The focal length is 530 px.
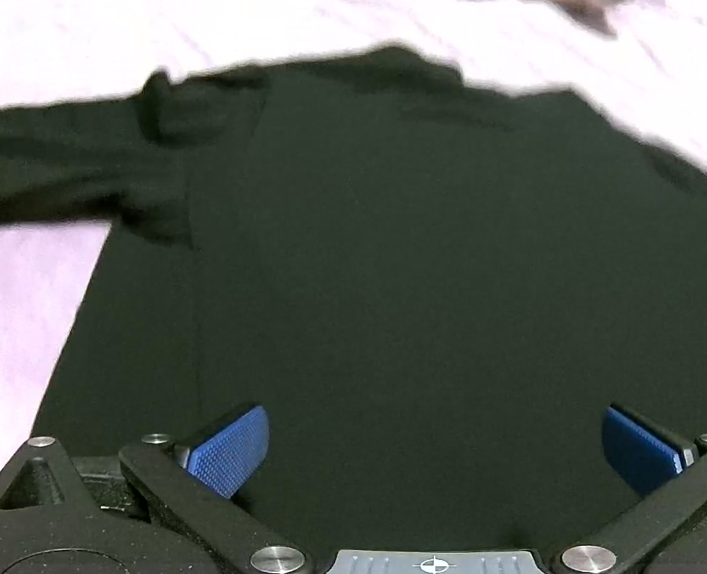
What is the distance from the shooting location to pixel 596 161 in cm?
35.4

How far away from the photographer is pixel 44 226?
0.843ft

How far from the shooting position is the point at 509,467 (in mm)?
201

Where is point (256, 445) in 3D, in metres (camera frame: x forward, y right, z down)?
(0.129, -0.025, 0.040)

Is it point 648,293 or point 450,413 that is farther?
point 648,293

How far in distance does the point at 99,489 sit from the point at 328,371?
137 mm

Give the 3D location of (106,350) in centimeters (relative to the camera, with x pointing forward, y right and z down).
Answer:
(21.1, -10.8, 2.7)

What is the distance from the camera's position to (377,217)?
283 millimetres

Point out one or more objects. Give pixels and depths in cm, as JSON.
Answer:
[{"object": "black long-sleeved cloth shirt", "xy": [431, 249], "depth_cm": 27.2}]

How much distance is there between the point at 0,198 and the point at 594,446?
1.086ft

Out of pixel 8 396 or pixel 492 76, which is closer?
pixel 8 396

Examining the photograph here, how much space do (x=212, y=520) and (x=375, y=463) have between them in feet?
0.431

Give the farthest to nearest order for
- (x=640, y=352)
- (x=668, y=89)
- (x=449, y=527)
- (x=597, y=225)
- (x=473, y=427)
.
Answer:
(x=668, y=89)
(x=597, y=225)
(x=640, y=352)
(x=473, y=427)
(x=449, y=527)

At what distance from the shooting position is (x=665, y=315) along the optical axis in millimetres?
269

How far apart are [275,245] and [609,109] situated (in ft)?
1.196

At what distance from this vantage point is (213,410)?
201 mm

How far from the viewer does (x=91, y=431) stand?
7.38 inches

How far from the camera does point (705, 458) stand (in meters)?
0.077
